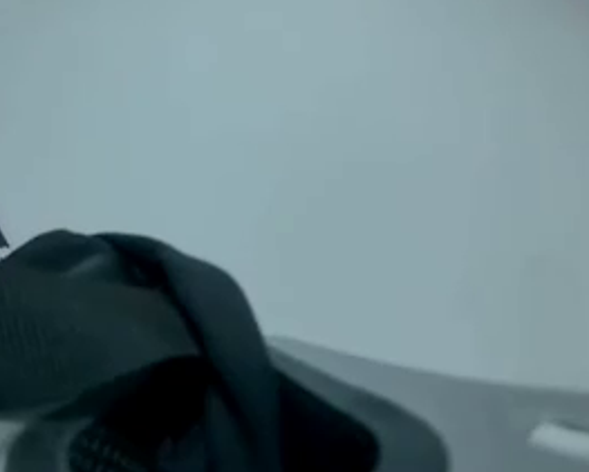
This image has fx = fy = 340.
the surface at 475,25 depth: 88.9 centimetres
the surface at 321,110 distance from lens: 85.6 centimetres
distance from camera to the surface at 207,39: 93.7 centimetres
measured depth of the surface at 440,282: 74.7 centimetres
the surface at 435,77 depth estimate: 85.7 centimetres
depth to the surface at 227,12: 95.8 centimetres
